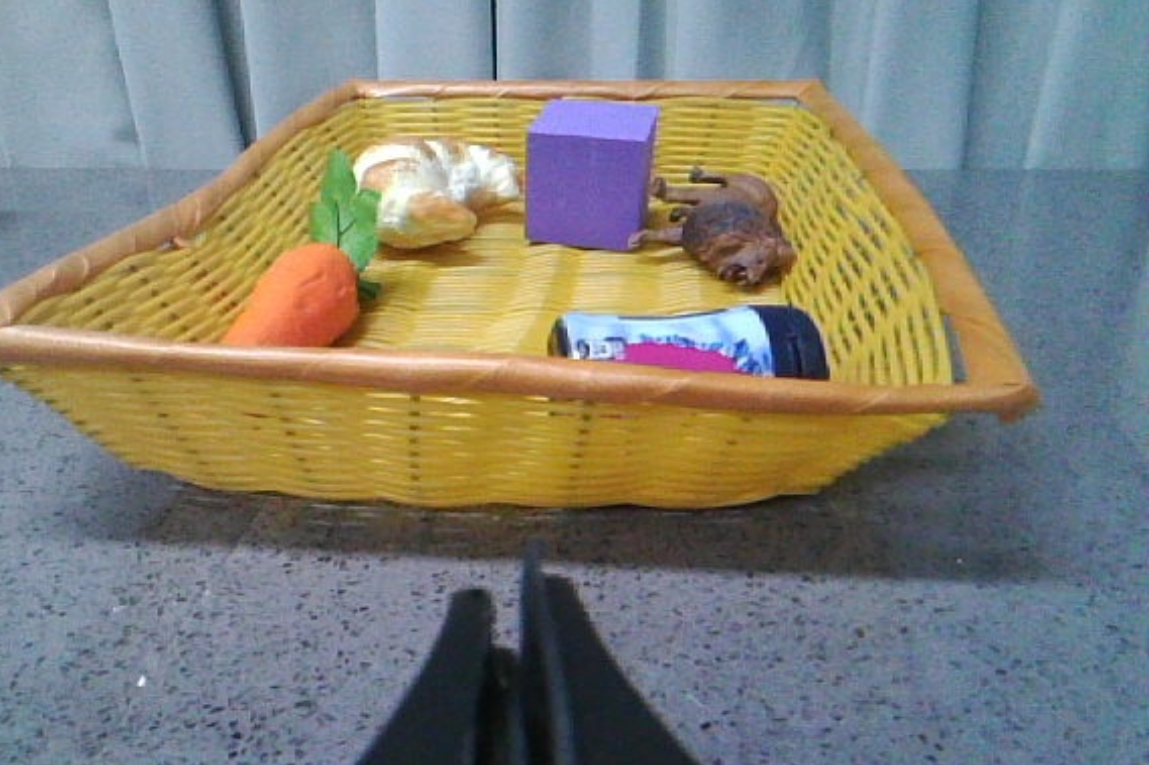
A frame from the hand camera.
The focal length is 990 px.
Question: Seen through the back of a slide of this image, which side holds the toy carrot, left or right?
Answer: right

Question: Suppose the toy carrot is rotated so it points at the purple block @ 590,148. Does it then point right or left in the camera's view?
Answer: right

